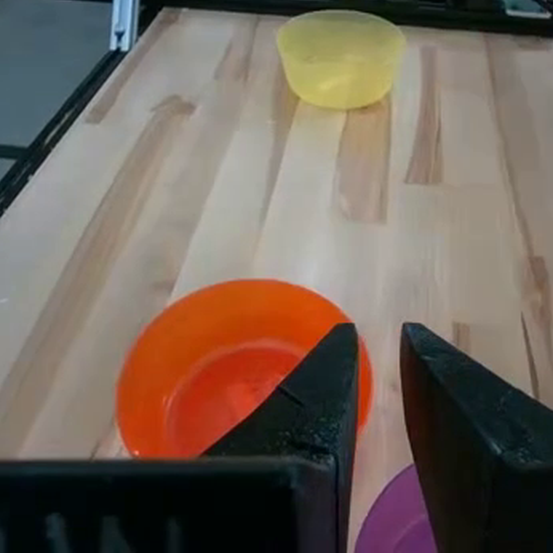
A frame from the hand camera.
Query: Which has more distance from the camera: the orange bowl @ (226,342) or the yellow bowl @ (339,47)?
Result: the yellow bowl
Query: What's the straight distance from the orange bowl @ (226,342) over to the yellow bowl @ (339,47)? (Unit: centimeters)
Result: 34.0 centimeters
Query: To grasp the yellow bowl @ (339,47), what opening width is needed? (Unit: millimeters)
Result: 107 millimeters
